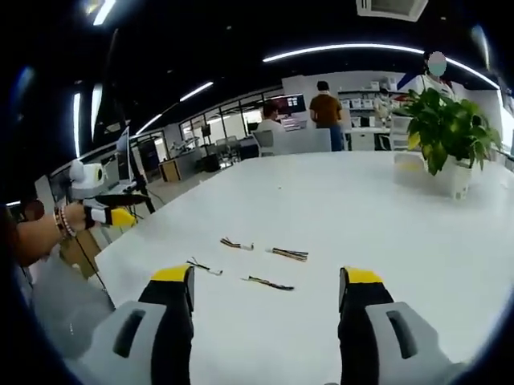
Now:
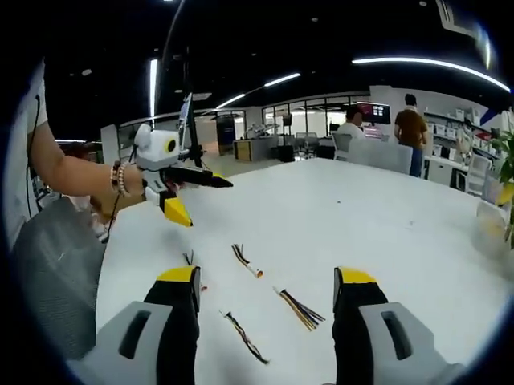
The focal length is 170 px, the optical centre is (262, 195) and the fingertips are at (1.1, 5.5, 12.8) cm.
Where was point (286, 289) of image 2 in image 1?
[275, 247]
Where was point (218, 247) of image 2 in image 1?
[209, 247]
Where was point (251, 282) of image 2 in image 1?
[248, 255]
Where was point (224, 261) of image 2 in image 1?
[221, 253]
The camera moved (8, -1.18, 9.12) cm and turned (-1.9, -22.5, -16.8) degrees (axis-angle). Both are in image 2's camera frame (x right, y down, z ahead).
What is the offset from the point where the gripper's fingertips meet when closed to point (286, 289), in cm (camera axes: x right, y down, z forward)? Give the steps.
In image 1: (275, 247)
Lens distortion: too large to triangulate
Estimated depth: about 19.6 cm
Right of the camera: about 3.0 cm
Down from the camera: about 12.4 cm
Offset = (right, down, depth) - fingertips = (3.0, 12.4, 19.6) - (1.1, 5.5, 12.8) = (1.9, 6.9, 6.8) cm
Is that point where the fingertips would close? no
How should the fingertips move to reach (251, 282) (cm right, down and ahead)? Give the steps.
In image 1: (248, 255)
Lens distortion: small
Without the rotation = (248, 255) rotated by (1.9, 22.5, 16.8) degrees = (299, 253)
Parallax in x = 299 - 251 = 48 px
Pixels from centre = 299 - 262 = 37 px
Depth = (focal length * move right - pixels from centre * move ahead) / parallax = (170 * 8 - 37 * 9.12) / 48 = (1360 - 337.44) / 48 = 1022.56 / 48 = 21.3 cm
Right of the camera: about -1.5 cm
Down from the camera: about 12.2 cm
Offset = (right, down, depth) - fingertips = (-1.5, 12.2, 21.3) - (1.1, 5.5, 12.8) = (-2.6, 6.7, 8.5) cm
Is that point where the fingertips would close? no
